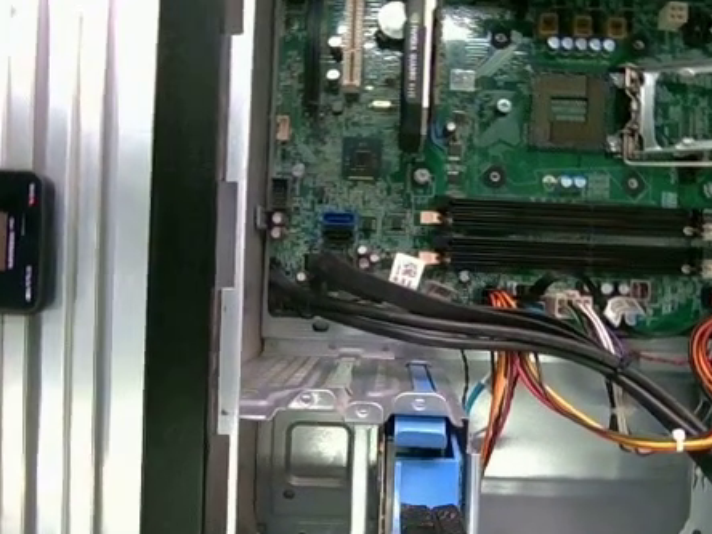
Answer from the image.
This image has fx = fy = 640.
I want the one farther from the camera, pixel (441, 427) or pixel (563, 151). Tell me briefly.
Comparing pixel (563, 151) and pixel (441, 427), the more distant object is pixel (563, 151).

depth of pixel (42, 398)
Tell me briefly.
The camera is separated from pixel (42, 398) by 36.8 cm.

Measure pixel (441, 427) to pixel (303, 446), straight line. Tell me briefly.
The vector from pixel (441, 427) to pixel (303, 446) has a length of 17.7 cm.

